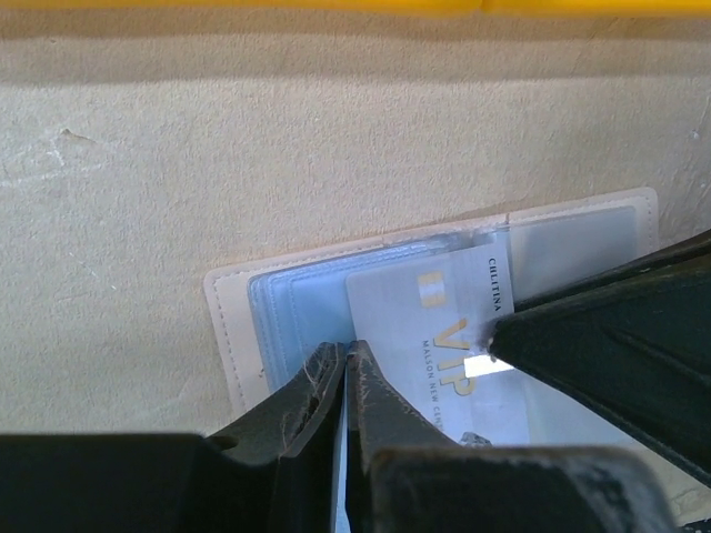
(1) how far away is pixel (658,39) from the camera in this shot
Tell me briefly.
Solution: Roughly 16.2 cm from the viewpoint.
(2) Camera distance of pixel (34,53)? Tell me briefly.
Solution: Roughly 13.0 cm from the viewpoint.
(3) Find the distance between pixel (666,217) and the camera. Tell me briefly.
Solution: Estimated at 17.8 cm.
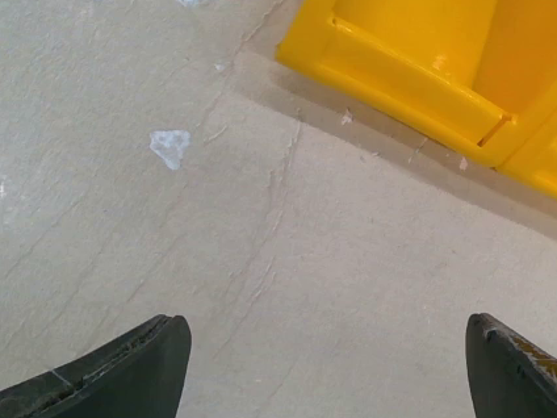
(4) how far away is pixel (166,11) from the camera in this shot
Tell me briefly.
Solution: Roughly 25.0 cm from the viewpoint.
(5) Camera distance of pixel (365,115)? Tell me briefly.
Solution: Roughly 27.6 cm from the viewpoint.
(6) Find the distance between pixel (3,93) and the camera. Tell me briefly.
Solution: Estimated at 22.9 cm.
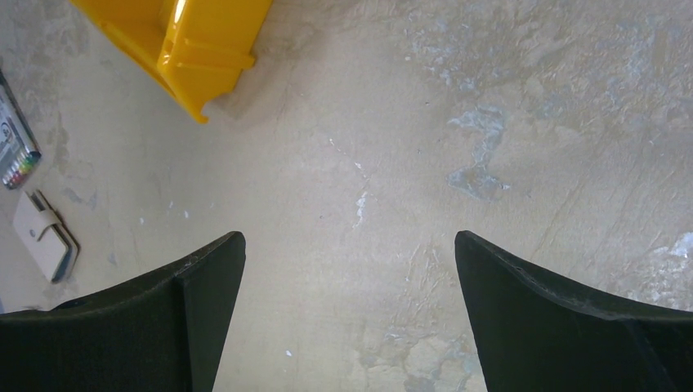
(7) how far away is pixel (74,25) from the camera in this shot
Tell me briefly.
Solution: Roughly 35.9 cm from the viewpoint.
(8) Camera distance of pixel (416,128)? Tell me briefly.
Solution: Roughly 23.4 cm from the viewpoint.
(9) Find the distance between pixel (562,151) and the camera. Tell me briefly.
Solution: Estimated at 20.1 cm.
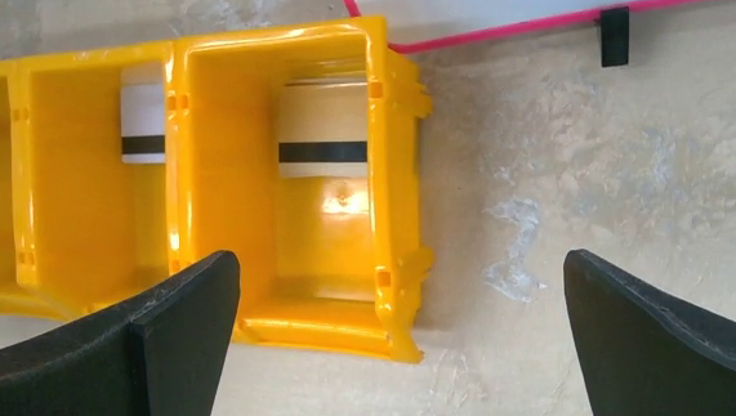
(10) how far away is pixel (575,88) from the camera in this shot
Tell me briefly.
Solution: Roughly 29.4 cm from the viewpoint.
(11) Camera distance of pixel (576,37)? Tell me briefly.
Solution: Roughly 29.2 cm from the viewpoint.
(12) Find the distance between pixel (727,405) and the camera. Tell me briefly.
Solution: Estimated at 7.1 cm.
